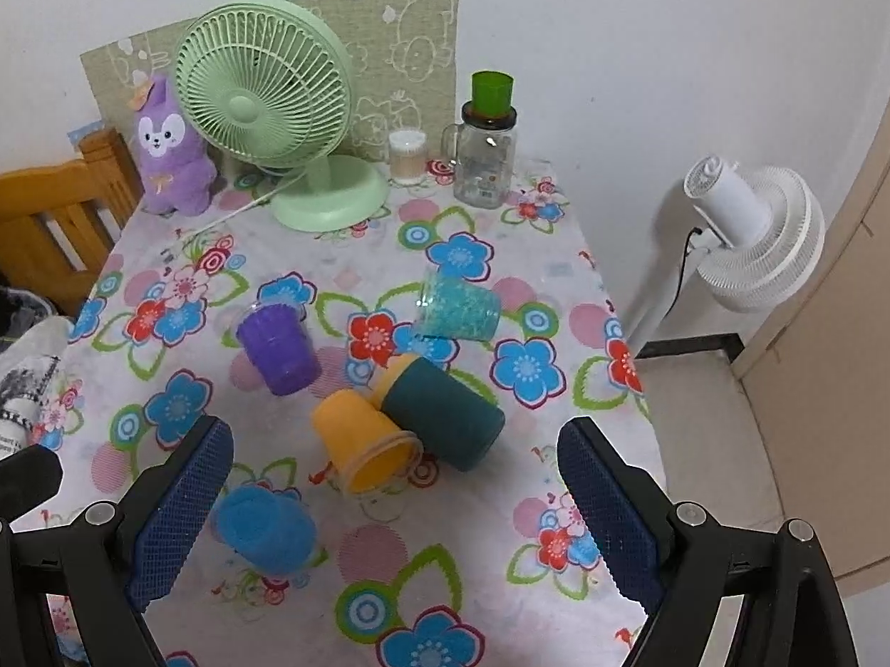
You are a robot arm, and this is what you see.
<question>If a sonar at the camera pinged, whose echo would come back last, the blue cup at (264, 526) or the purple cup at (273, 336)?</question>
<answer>the purple cup</answer>
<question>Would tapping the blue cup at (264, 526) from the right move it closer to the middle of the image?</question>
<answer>no</answer>
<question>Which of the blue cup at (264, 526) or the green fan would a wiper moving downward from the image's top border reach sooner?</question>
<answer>the green fan</answer>
